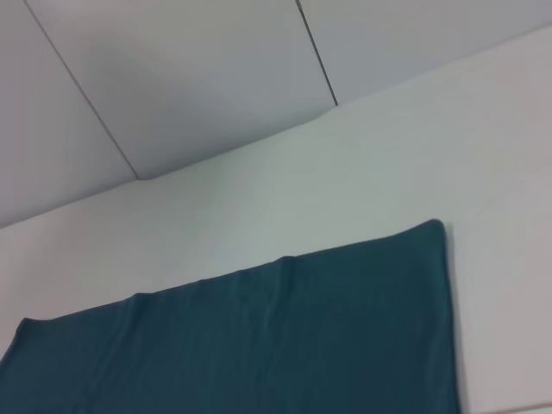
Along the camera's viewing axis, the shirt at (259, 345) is 461mm out.
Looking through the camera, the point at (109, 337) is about 574mm away.
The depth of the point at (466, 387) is 346mm.
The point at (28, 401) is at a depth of 544mm.
